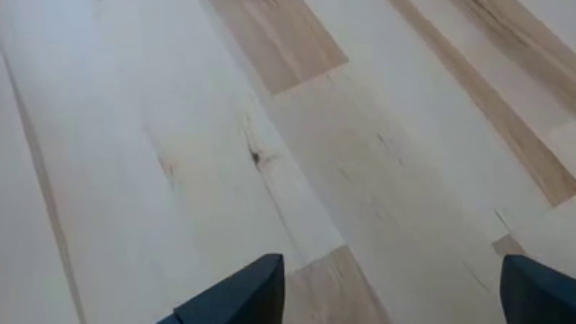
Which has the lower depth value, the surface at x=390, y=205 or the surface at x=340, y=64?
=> The surface at x=390, y=205
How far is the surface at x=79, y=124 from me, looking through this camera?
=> 8.3 inches
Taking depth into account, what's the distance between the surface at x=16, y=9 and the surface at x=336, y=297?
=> 8.4 inches
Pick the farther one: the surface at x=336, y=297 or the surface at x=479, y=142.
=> The surface at x=479, y=142
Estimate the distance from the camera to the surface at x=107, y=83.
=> 8.7 inches
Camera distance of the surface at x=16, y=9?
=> 10.1 inches
